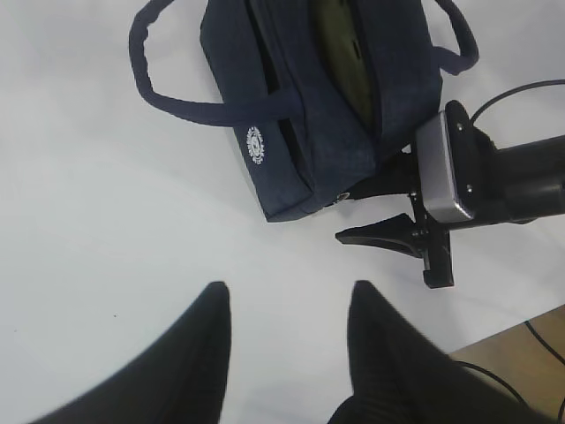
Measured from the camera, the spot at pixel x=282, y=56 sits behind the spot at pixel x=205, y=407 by 198 millimetres.
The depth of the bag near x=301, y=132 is 296 millimetres.
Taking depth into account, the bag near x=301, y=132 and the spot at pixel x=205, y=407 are 226 millimetres apart.
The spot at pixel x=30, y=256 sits 404 millimetres from the camera.
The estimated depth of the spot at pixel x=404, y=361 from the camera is 79 millimetres.
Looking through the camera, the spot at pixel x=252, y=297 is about 428 millimetres away.
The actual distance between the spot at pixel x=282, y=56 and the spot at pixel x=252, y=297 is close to 239 millimetres.
